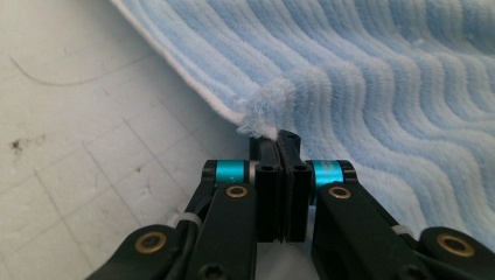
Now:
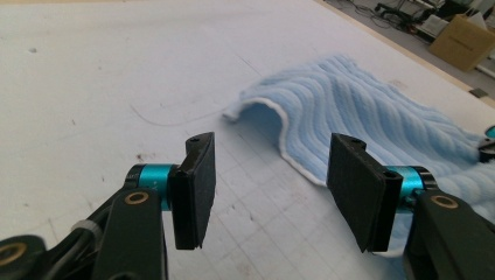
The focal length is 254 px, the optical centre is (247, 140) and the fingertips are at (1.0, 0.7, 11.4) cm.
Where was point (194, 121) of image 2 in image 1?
[118, 72]
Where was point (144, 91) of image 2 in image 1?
[36, 33]
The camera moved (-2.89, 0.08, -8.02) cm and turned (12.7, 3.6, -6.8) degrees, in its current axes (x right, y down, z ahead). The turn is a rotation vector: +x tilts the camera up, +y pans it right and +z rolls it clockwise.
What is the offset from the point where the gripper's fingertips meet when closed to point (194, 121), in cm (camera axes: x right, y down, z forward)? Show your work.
Same point in image 1: (118, 72)
Lens distortion: small
With the camera's turn undone = (118, 72) rotated by (-12.7, -3.6, 6.8) degrees = (109, 113)
Shift in x = 109 − 194 = -85 px
Pixels from centre = 109 − 247 = -138 px
Depth = (focal length × move right − pixels from centre × move ahead) ÷ shift = (254 × (-2.89) − (-138) × (-8.02)) ÷ (-85) = (-734.06 − 1106.76) ÷ (-85) = -1840.82 ÷ (-85) = 21.7 cm
Right of the camera = (x − centre x) × depth ÷ focal length = (194 − 247) × 21.7 ÷ 254 = -4.5 cm
Down from the camera = (y − centre y) × depth ÷ focal length = (121 − 140) × 21.7 ÷ 254 = -1.6 cm
Offset = (right, down, depth) − fingertips = (-4.5, -1.6, 21.7) − (1.0, 0.7, 11.4) = (-5.5, -2.3, 10.3) cm
Between the fingers? no
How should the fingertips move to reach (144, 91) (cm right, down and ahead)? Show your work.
Same point in image 1: (36, 33)
Lens distortion: small
With the camera's turn undone = (36, 33) rotated by (-12.7, -3.6, 6.8) degrees = (36, 67)
Shift in x = 36 − 144 = -108 px
Pixels from centre = 36 − 247 = -211 px
Depth = (focal length × move right − pixels from centre × move ahead) ÷ shift = (254 × (-2.89) − (-211) × (-8.02)) ÷ (-108) = (-734.06 − 1692.22) ÷ (-108) = -2426.28 ÷ (-108) = 22.5 cm
Right of the camera = (x − centre x) × depth ÷ focal length = (144 − 247) × 22.5 ÷ 254 = -9.1 cm
Down from the camera = (y − centre y) × depth ÷ focal length = (91 − 140) × 22.5 ÷ 254 = -4.3 cm
Offset = (right, down, depth) − fingertips = (-9.1, -4.3, 22.5) − (1.0, 0.7, 11.4) = (-10.1, -5.0, 11.1) cm
Between the fingers? no
